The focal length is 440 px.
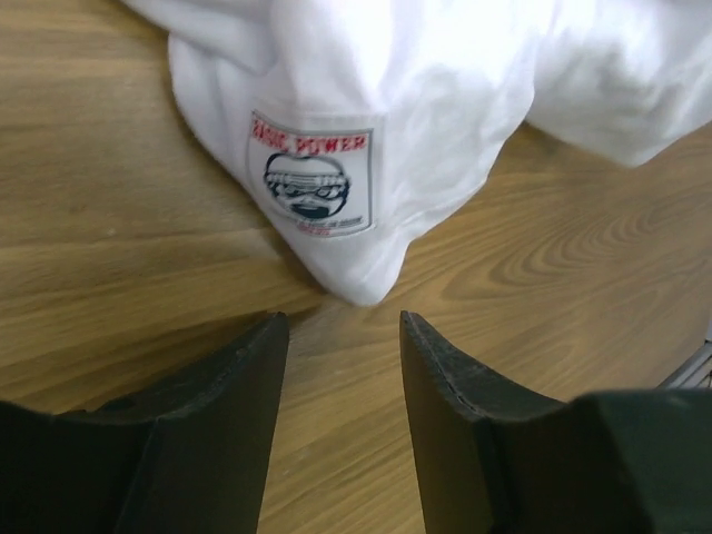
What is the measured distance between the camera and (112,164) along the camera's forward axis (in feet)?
0.369

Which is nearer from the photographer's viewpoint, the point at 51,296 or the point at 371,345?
the point at 51,296

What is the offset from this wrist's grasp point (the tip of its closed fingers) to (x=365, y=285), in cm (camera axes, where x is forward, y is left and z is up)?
(0.2, -0.8, 1.2)

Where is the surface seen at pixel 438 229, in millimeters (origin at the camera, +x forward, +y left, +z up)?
(194, -36, 19)

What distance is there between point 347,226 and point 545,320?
19.7 centimetres

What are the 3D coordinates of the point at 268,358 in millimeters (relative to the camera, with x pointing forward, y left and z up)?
(121, 25, -24)

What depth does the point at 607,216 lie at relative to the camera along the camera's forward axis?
0.296 metres

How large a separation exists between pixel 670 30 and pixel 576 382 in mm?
250

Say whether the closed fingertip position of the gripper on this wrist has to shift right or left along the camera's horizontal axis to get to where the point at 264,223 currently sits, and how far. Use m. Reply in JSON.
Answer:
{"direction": "left", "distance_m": 0.025}

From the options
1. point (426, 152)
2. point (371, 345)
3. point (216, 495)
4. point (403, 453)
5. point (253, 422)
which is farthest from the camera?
point (403, 453)

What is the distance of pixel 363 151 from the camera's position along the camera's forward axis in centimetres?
10.5

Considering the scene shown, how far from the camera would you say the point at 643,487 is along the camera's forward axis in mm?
30

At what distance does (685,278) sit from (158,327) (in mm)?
499

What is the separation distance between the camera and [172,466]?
0.060 m

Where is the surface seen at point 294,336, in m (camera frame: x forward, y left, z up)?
(0.159, 0.024, -0.023)

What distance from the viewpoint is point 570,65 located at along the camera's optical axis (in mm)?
145

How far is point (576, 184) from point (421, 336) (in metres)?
0.198

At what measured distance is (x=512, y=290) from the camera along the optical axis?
242 millimetres

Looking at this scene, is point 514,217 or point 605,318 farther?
point 605,318

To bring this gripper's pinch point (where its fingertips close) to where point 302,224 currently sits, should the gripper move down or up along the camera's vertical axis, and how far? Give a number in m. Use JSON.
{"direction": "up", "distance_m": 0.030}

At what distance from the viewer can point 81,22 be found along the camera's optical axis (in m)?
0.102

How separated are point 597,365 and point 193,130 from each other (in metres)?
0.343

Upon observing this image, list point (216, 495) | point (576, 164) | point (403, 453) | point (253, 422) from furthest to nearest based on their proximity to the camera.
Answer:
point (576, 164) → point (403, 453) → point (253, 422) → point (216, 495)

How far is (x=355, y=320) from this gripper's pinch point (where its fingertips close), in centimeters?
2.7

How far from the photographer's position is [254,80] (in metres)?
0.104

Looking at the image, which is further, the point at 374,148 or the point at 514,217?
the point at 514,217
